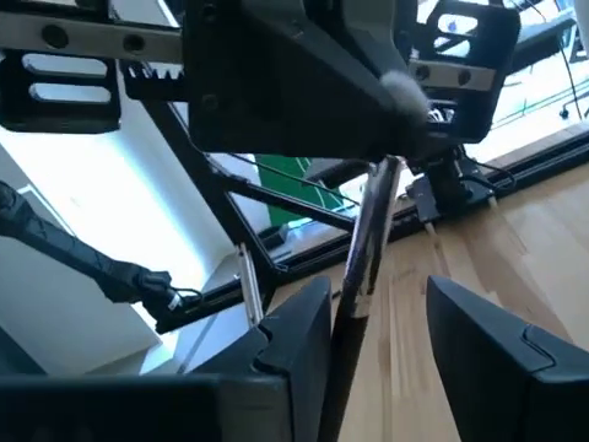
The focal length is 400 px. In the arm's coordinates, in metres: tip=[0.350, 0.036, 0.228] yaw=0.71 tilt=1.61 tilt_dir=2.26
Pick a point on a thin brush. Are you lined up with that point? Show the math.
Thin brush: pixel (371, 233)
Spot straight below the gripper: (386, 290)
Offset right in the image ≈ 0.005 m, after correcting for the viewing angle (in raw pixels, the point is left of the landing spot)
Offset up in the image ≈ -0.010 m, after correcting for the viewing angle (in raw pixels, the point is above the landing spot)
Image right, in the arm's axes = (cos(yaw), sin(yaw)) = (cos(0.71), sin(0.71)) = (0.758, 0.652)
Image up, in the arm's axes = (-sin(yaw), cos(yaw)) = (-0.652, 0.758)
Move = offset right × image right + offset up × image up = 0.005 × (0.758, 0.652) + (-0.010) × (-0.652, 0.758) = (0.010, -0.004) m
Target = tip + move = (0.350, 0.036) + (0.010, -0.004) = (0.360, 0.032) m
Distance to move = √(0.010² + (-0.004)²) = 0.011 m
Lined up (within 0.02 m)? 0.011 < 0.02, so yes
